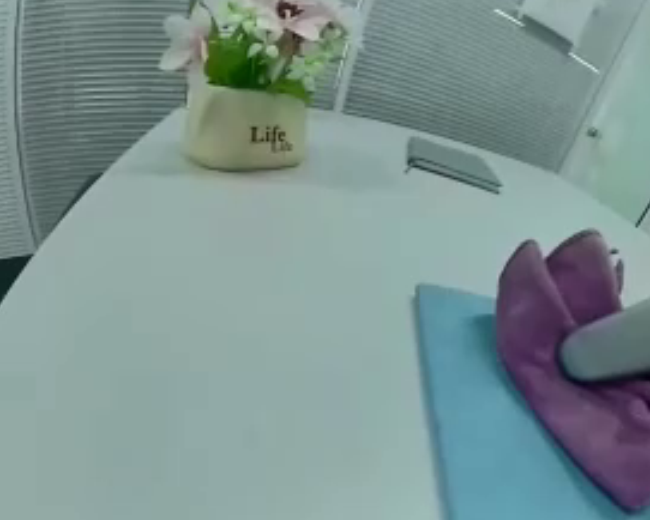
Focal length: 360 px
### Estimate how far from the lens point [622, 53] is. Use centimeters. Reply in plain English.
In this image, the depth of point [622, 53] is roughly 130.9 centimeters.

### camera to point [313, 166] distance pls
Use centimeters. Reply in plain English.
The camera is separated from point [313, 166] by 46.7 centimeters.

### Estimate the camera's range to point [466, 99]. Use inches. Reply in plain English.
Relative to the camera, point [466, 99] sits at a depth of 57.0 inches.

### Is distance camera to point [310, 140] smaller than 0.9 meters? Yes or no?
yes

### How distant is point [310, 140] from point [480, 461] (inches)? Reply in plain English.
Measured point to point, point [480, 461] and point [310, 140] are 21.5 inches apart.

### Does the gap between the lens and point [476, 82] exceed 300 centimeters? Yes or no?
no

